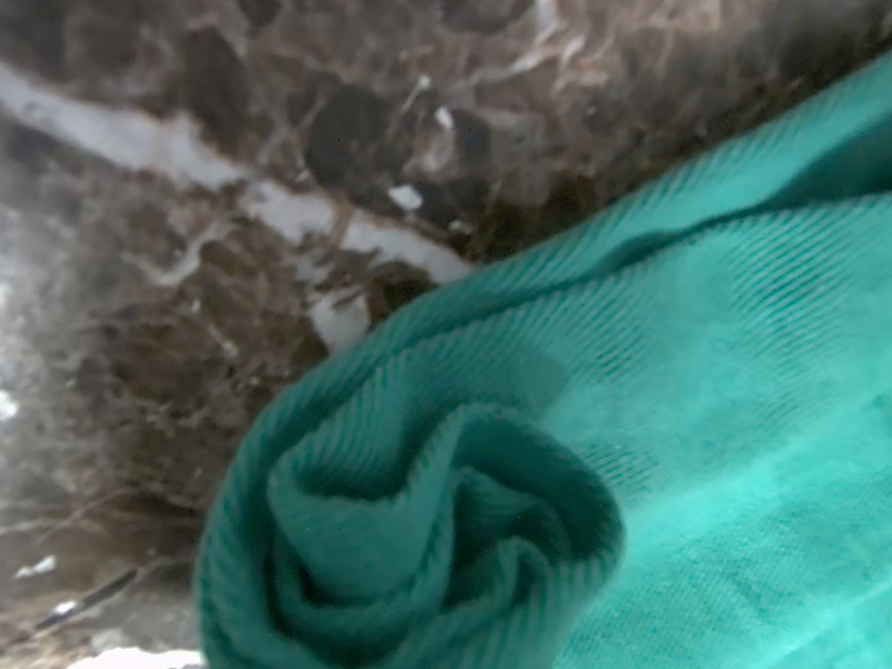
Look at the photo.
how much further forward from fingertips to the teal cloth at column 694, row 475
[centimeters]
1.6 cm

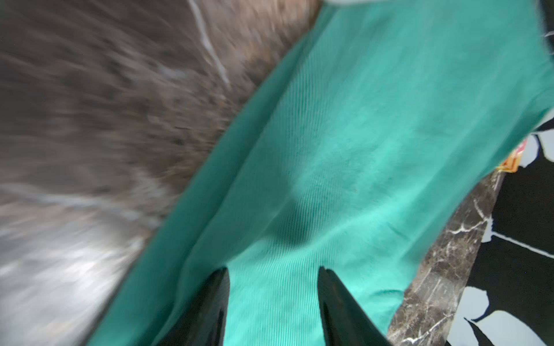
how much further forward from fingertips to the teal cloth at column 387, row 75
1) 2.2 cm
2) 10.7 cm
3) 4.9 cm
3)

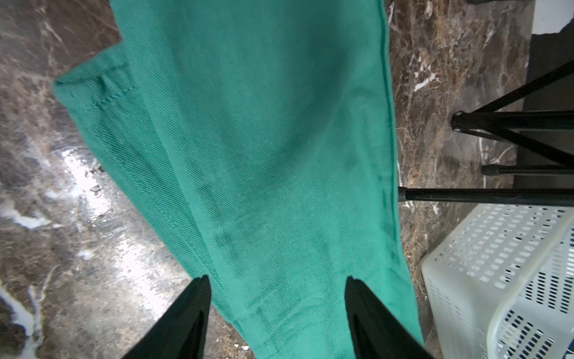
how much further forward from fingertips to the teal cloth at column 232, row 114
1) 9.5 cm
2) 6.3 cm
1)

